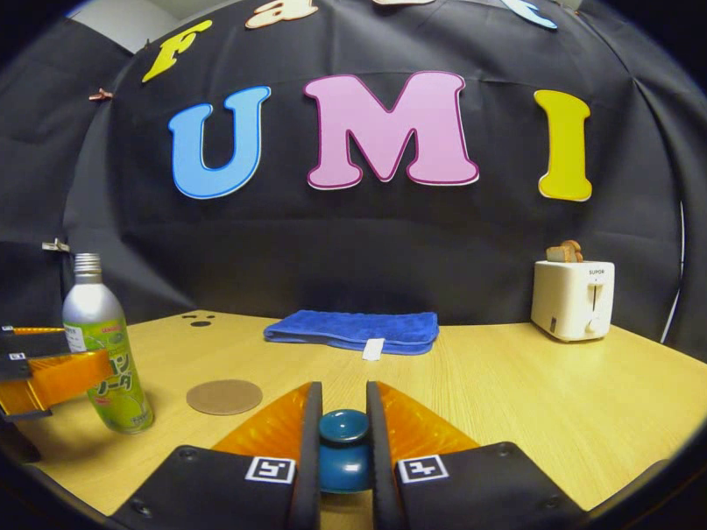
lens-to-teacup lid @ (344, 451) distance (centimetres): 8.1
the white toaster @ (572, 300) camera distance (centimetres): 39.6
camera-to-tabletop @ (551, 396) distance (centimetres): 24.9
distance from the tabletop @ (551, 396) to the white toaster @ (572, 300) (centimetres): 24.0
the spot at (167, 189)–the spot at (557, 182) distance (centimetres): 105.5
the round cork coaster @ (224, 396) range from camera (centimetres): 29.5
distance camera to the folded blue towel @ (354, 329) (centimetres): 57.4
